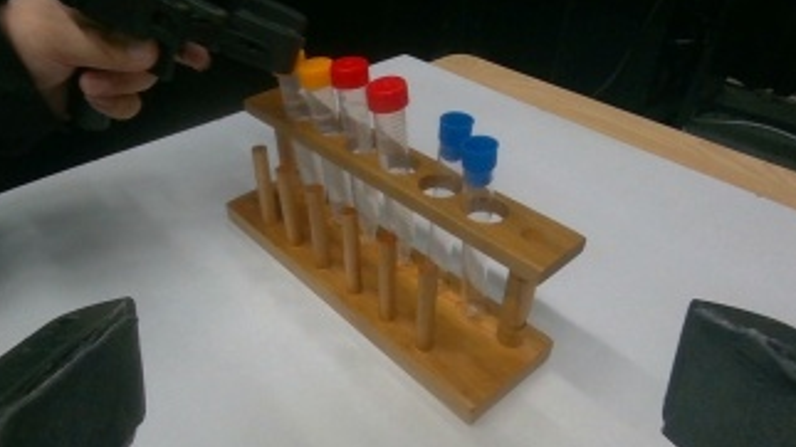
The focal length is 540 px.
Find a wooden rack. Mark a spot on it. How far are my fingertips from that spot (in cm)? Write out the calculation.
Where the fingertips would meet: pixel (390, 319), depth ≈ 11.2 cm
Wooden rack: pixel (470, 356), depth ≈ 28.7 cm
Ahead = object depth - fingertip depth = 28.7 - 11.2 = 17.5 cm
Right of the fingertips ≈ 5.7 cm
Down from the fingertips ≈ 3.0 cm
Distance = √(ahead² + right² + down²) = √(17.5² + 5.7² + 3.0²) = 18.6 cm
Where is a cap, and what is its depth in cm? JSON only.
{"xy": [386, 90], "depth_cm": 26.1}
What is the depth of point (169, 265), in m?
0.376
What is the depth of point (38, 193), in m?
0.451
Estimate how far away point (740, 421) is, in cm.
7.2
